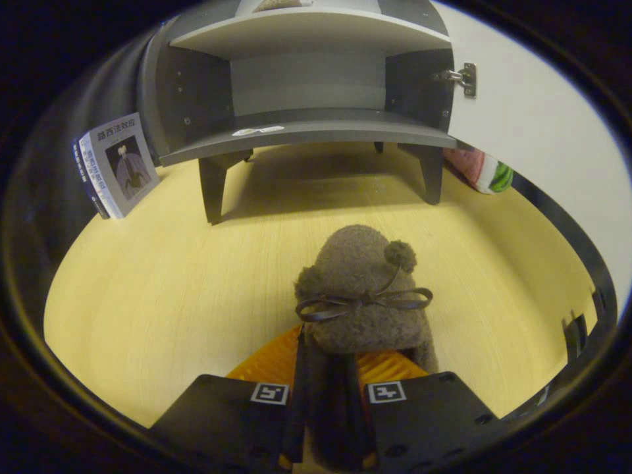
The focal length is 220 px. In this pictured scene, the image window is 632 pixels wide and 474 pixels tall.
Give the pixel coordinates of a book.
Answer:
(116,172)

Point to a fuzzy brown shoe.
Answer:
(359, 290)

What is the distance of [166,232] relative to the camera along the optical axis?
276 millimetres

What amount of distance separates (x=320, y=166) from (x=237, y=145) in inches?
9.41

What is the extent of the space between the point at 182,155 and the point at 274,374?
0.226 metres

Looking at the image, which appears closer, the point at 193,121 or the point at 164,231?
the point at 193,121

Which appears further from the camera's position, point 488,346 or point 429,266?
point 429,266

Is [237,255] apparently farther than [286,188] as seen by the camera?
No

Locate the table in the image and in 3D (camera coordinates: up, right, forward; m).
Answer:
(164, 290), at (-0.068, -0.176, 0.198)

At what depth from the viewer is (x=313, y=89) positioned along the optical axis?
0.388m

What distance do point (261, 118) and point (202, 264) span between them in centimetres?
27.0

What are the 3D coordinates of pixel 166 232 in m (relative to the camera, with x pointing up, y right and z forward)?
(0.011, -0.230, 0.276)

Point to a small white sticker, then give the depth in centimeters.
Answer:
(249,131), 20.5 centimeters

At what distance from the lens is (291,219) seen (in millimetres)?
280

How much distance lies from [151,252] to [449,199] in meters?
0.476

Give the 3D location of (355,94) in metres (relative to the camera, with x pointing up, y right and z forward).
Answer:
(0.401, 0.087, 0.410)

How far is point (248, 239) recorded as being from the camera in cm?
25.4

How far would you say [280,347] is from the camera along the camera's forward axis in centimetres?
10.9

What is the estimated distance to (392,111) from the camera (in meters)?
0.394

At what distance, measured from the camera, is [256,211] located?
296 mm

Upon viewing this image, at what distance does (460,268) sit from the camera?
20.4 centimetres

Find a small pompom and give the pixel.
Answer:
[400, 254]

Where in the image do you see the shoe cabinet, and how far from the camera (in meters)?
[306,131], 0.189 meters
